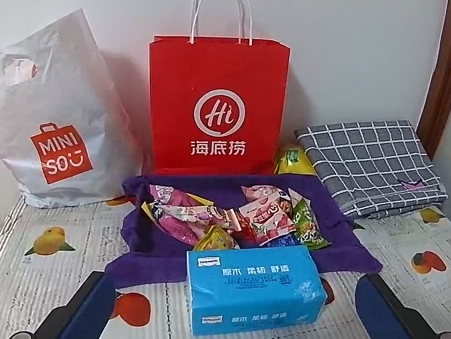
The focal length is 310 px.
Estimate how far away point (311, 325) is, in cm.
35.0
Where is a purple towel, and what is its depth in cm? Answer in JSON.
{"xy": [346, 257], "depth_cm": 42.0}
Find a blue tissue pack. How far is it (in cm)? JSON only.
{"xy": [253, 295], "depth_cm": 31.7}
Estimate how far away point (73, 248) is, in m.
0.42
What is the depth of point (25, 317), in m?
0.30
